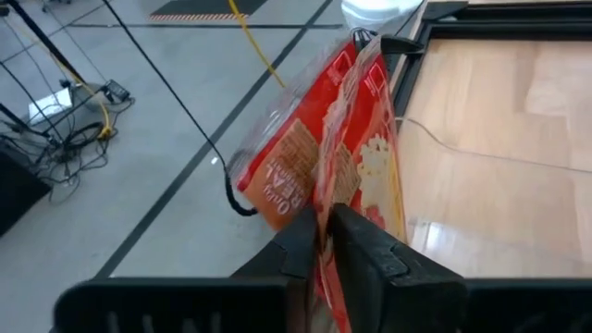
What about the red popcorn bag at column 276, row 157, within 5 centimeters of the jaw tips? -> Yes
